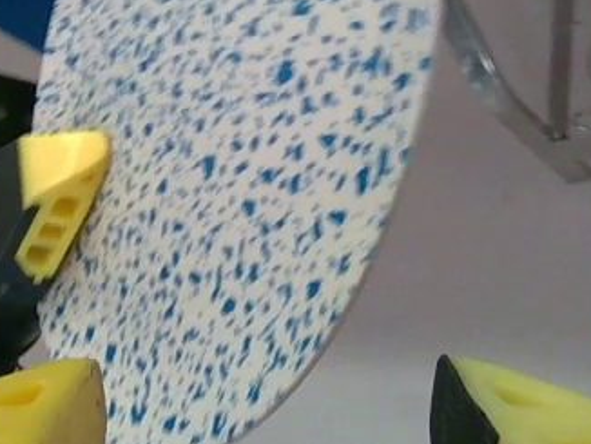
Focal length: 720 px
the speckled plate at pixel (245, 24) in-plane fingertip correction - 0.3 inches to the left and 0.2 inches up
the speckled plate along-axis offset from fingertips - 5.5 inches
